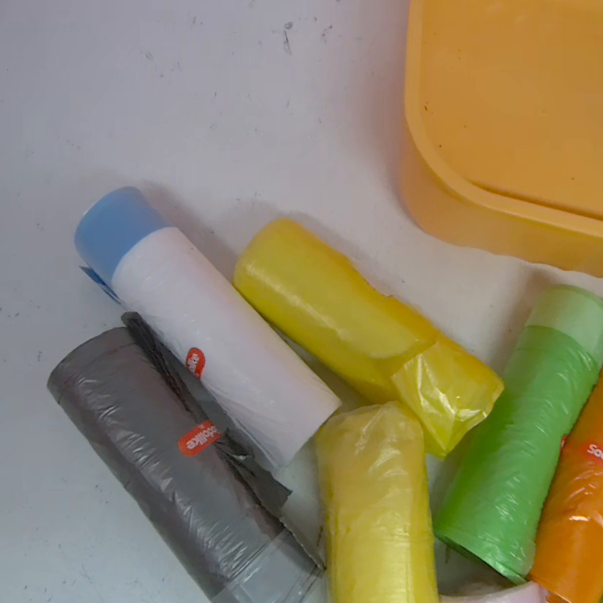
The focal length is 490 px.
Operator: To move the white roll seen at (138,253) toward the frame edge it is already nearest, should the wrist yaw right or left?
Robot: right
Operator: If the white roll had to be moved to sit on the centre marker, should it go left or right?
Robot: right
